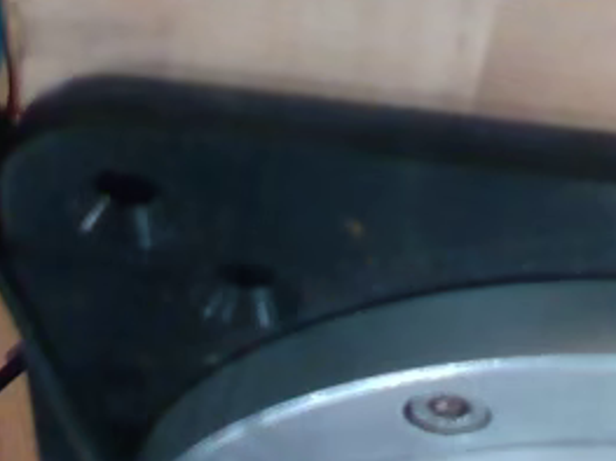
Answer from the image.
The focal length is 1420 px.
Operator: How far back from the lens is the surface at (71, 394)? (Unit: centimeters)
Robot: I'd say 13.7 cm.
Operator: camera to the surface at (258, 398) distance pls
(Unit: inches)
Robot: About 5.7 in.
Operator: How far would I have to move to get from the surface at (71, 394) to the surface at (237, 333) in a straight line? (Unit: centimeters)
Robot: My estimate is 1.9 cm.
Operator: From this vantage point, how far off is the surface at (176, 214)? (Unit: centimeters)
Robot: It's about 13.3 cm away.
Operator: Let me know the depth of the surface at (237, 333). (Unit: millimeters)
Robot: I'd say 146 mm.
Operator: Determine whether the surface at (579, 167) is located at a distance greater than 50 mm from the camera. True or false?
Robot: True
